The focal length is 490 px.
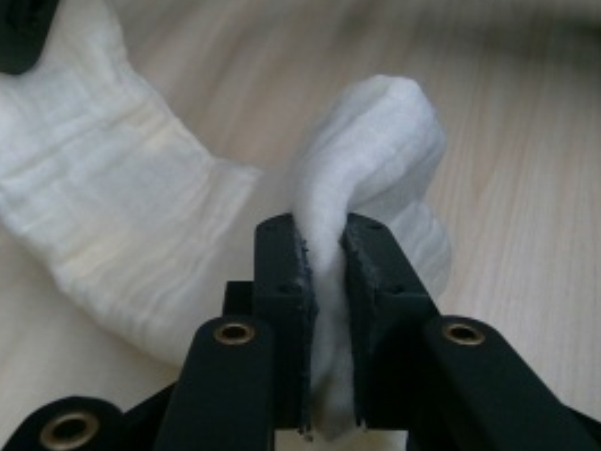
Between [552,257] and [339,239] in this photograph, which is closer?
[339,239]

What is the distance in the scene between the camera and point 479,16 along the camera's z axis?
308 millimetres

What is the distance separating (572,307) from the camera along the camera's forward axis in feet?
0.714

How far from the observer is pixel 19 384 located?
17.5 centimetres

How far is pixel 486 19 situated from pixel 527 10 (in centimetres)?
3.2

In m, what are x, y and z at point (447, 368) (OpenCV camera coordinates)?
(0.019, 0.019, 0.065)

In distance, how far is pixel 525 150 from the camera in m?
0.259

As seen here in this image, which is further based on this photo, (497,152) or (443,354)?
(497,152)

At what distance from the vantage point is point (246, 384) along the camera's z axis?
0.199 ft

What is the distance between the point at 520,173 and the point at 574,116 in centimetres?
5.8

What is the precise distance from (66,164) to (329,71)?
0.530ft

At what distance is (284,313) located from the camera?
7.9 centimetres

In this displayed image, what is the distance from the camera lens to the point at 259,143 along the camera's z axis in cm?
24.1

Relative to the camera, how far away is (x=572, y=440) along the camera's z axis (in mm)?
53

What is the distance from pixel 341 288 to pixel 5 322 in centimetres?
15.2

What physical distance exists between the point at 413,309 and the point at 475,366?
0.014 m

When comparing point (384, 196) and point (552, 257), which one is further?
point (552, 257)

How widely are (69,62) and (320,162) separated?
95 mm

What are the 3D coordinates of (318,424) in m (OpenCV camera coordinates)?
(0.003, 0.037, 0.093)

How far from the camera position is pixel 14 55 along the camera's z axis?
13.5 cm

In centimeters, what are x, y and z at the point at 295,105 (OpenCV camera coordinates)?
(-0.3, -6.3, 25.7)

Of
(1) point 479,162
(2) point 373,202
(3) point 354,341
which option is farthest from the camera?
(1) point 479,162

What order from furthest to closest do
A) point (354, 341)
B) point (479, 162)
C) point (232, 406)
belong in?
point (479, 162) > point (354, 341) > point (232, 406)
